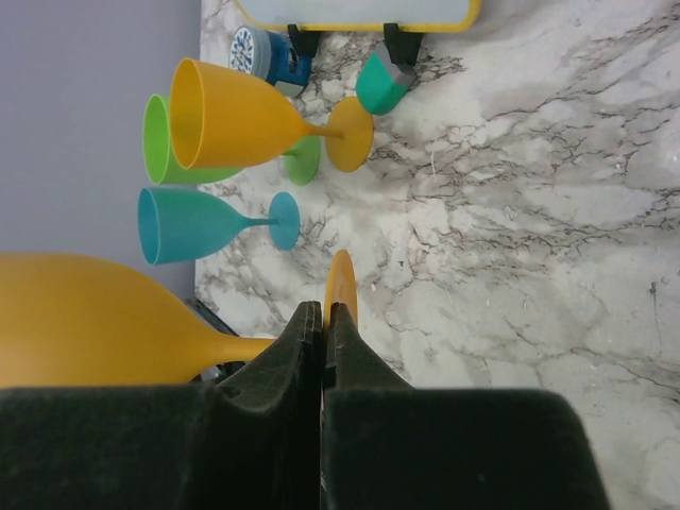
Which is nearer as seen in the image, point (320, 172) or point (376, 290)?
point (376, 290)

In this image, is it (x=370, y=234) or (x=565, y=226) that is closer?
(x=565, y=226)

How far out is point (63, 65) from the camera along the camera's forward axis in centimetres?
63.7

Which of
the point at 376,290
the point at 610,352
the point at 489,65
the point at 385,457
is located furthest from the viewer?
the point at 376,290

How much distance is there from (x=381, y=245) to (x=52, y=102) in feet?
1.940

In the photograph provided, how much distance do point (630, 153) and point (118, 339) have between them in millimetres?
278

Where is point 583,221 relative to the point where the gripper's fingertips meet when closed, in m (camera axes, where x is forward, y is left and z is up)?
(0.113, -0.158, 0.043)

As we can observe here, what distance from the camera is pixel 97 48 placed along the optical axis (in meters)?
0.658

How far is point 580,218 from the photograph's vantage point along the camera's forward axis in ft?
0.863

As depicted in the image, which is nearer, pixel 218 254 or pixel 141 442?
pixel 141 442

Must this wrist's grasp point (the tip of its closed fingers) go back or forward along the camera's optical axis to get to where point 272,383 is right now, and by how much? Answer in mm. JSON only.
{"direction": "back", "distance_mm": 71}

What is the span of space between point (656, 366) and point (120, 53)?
81.0 cm

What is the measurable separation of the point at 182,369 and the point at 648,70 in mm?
283

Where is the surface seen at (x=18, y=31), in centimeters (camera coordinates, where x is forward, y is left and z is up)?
(59.8, 47.0, 32.8)

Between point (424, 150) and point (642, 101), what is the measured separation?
15.8 cm

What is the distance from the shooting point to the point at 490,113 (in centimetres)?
30.5

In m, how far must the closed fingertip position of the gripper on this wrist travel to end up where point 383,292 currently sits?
0.263

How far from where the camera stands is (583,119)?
0.257m

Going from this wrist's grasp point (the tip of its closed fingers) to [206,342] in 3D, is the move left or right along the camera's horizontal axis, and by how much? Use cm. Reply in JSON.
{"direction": "left", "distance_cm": 4.6}

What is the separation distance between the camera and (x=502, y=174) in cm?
30.2

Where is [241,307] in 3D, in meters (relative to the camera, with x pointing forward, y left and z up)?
(0.656, 0.160, -0.078)

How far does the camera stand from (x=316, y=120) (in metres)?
0.468

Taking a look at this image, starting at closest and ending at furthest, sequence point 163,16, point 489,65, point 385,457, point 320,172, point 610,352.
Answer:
1. point 385,457
2. point 610,352
3. point 489,65
4. point 320,172
5. point 163,16

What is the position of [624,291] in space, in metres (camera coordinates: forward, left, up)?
(0.247, -0.169, -0.020)

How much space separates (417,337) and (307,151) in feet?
0.805

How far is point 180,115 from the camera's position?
0.360 meters

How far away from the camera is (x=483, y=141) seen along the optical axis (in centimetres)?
31.1
